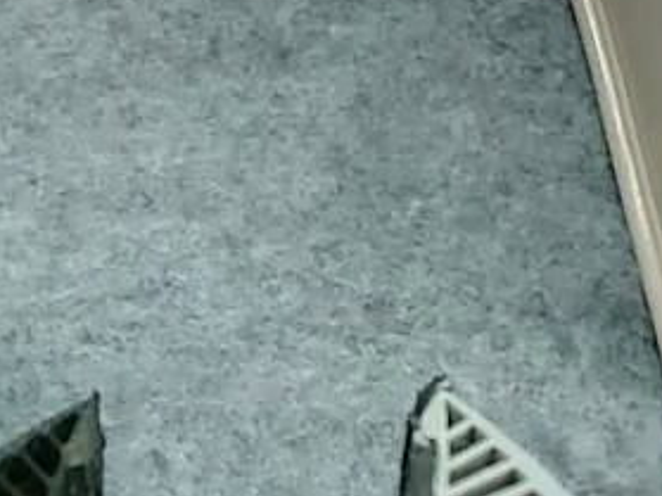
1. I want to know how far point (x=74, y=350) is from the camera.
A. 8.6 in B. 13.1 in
A. 8.6 in
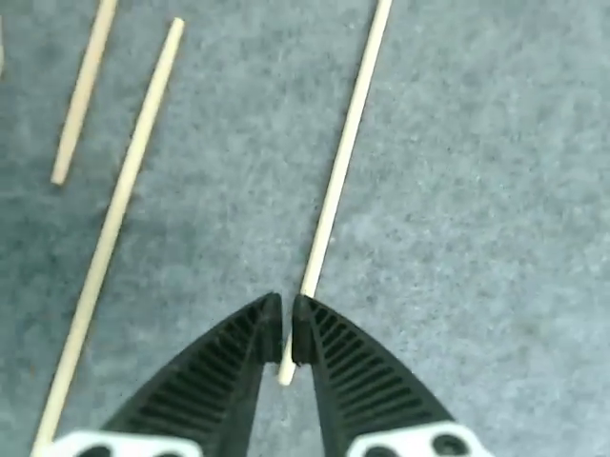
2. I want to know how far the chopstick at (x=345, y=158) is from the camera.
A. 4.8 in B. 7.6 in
B. 7.6 in
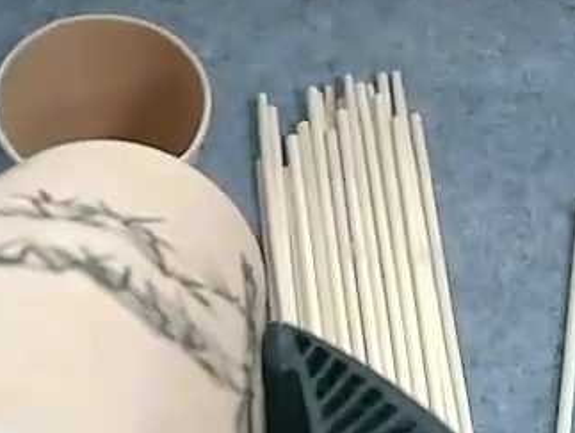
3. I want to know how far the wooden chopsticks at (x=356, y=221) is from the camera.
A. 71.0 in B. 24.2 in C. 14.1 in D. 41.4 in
C. 14.1 in
